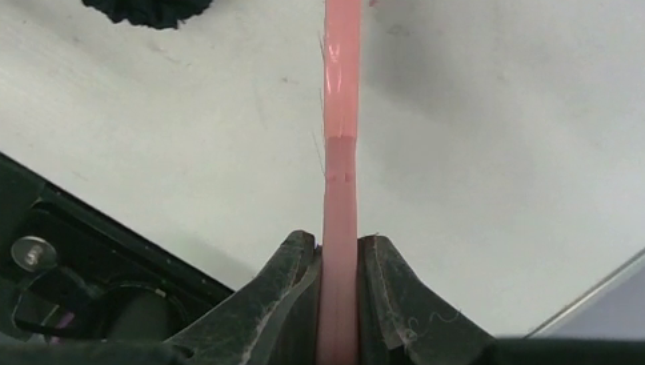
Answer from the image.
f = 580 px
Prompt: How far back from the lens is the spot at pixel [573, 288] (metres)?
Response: 0.417

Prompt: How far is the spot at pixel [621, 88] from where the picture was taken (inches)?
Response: 13.2

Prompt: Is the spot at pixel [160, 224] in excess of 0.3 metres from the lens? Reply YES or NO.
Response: YES

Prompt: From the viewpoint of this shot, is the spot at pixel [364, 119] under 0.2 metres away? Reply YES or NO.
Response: NO

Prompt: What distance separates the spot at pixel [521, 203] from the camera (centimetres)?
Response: 37.8

